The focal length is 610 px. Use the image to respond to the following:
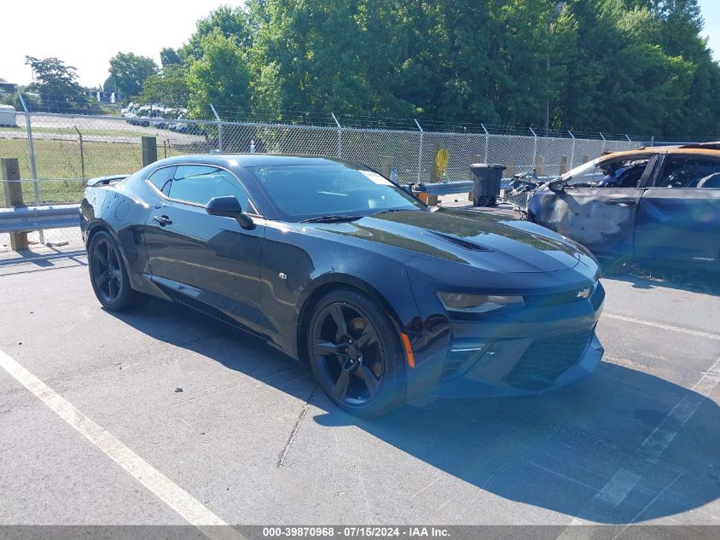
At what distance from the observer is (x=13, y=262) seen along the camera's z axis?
7679mm

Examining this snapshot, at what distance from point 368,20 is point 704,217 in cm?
2265

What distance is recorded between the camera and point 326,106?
84.7ft

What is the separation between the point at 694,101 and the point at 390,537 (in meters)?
54.6

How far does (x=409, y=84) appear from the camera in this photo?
93.6 feet

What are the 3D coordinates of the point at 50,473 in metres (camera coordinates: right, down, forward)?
(-1.50, 0.99, 2.98)

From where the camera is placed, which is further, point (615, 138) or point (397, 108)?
point (615, 138)

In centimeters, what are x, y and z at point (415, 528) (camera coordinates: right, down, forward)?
(23, 110, 262)

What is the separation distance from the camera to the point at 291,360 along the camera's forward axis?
4489 mm

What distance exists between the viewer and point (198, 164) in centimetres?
489

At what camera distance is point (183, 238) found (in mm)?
4638

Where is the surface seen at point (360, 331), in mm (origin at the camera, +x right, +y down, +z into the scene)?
(2, 353, 3529)

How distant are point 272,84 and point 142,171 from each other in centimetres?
2259

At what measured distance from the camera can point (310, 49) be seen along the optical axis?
85.7ft

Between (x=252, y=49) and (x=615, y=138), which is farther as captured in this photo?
(x=615, y=138)

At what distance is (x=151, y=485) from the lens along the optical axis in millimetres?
2891

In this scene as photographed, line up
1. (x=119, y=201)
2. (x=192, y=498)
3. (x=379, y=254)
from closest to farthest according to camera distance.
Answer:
(x=192, y=498) → (x=379, y=254) → (x=119, y=201)

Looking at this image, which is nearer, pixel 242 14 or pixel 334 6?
pixel 334 6

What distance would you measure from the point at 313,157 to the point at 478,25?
1095 inches

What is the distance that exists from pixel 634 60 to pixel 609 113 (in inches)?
137

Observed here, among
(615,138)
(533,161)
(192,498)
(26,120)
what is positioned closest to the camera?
(192,498)

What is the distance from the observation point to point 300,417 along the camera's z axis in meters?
3.61

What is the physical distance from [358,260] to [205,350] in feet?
6.01
